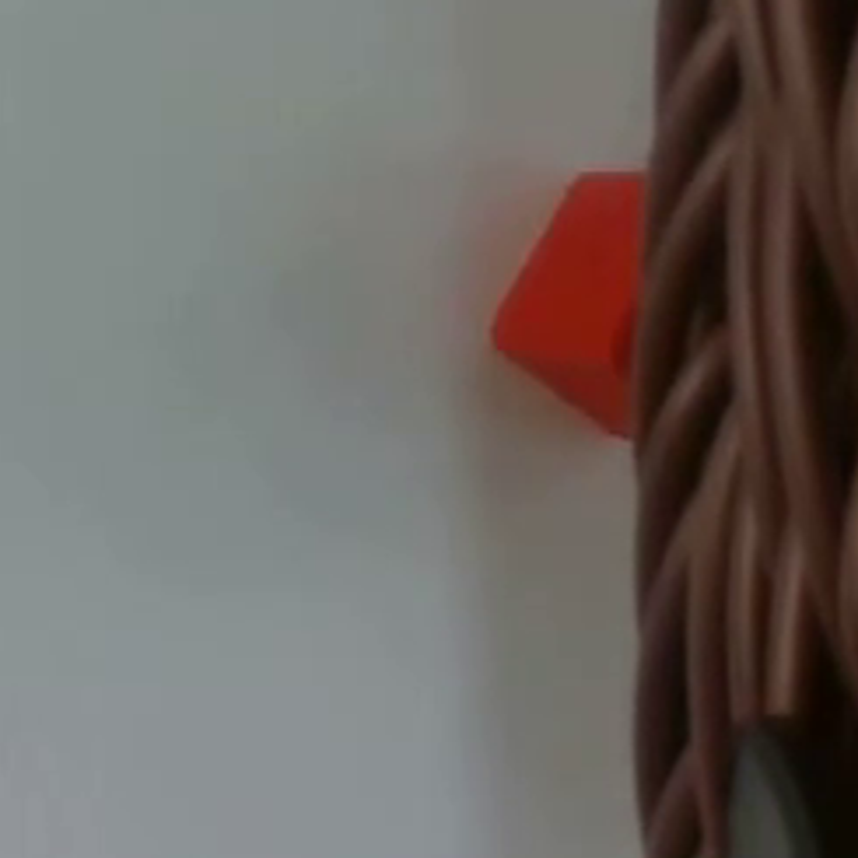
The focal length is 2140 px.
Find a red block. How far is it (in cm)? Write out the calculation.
Position in the image: (569, 309)
Edges: (559, 393), (574, 179)
Span in pixels = sqrt((574 - 559)^2 + (393 - 179)^2) = 215 px
Real span ≈ 3.2 cm
Depth = focal length * real span / span in pixels = 2140 * 3.2 / 215 = 31.9 cm
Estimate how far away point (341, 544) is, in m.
0.310
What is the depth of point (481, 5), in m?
0.317
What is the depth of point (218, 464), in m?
0.303
